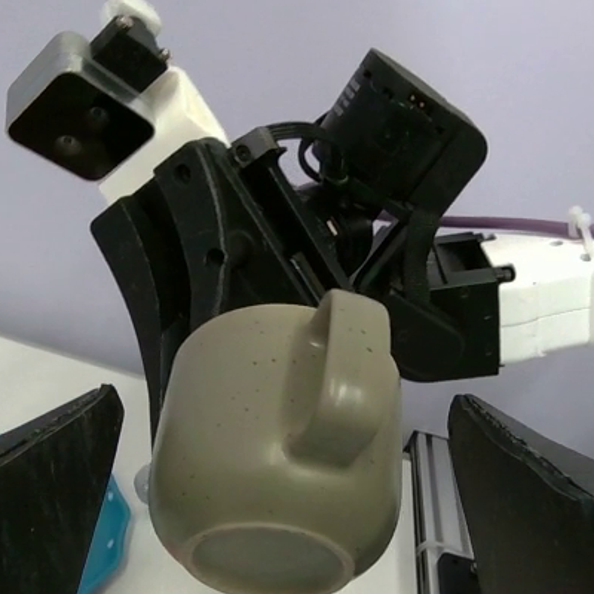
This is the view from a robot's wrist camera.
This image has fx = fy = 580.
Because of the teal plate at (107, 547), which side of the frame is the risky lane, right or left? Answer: Left.
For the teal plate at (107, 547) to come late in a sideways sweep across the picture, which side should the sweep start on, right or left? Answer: Right.
